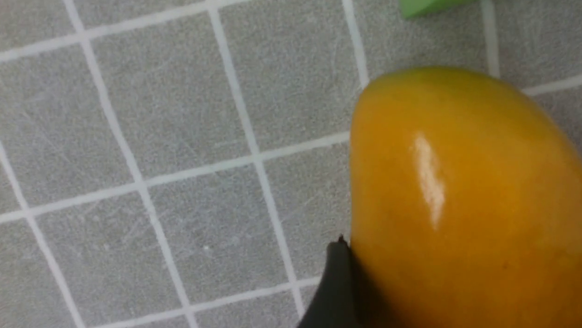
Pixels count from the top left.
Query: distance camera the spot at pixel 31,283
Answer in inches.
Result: Around 5.7 in.
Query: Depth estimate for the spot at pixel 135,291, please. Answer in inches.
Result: Around 5.8 in.
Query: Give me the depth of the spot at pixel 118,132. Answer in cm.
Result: It's 13.6 cm away.
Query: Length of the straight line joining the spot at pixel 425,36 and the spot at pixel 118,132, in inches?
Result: Somewhere around 4.0 in.
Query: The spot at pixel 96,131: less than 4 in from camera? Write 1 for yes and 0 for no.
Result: 0
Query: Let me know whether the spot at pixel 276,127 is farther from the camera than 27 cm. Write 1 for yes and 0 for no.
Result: 0
